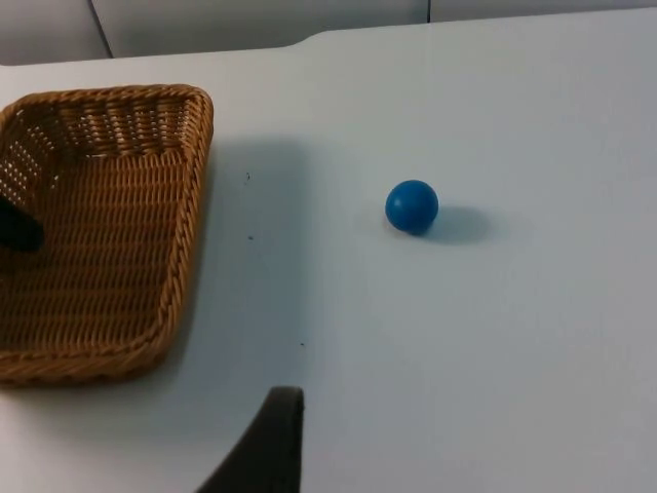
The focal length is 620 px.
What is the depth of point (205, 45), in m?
0.760
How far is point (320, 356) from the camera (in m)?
0.438
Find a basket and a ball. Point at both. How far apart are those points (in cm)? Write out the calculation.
Basket: at (91, 227), depth ≈ 53.1 cm
Ball: at (413, 205), depth ≈ 48.4 cm
Gap across the image ≈ 26.5 cm
Depth gap = 53.1 - 48.4 = 4.7 cm
Straight-line distance = √(gap across the image² + depth gap²) = √(26.5² + 4.7²) = 26.9 cm
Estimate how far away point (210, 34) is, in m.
0.751
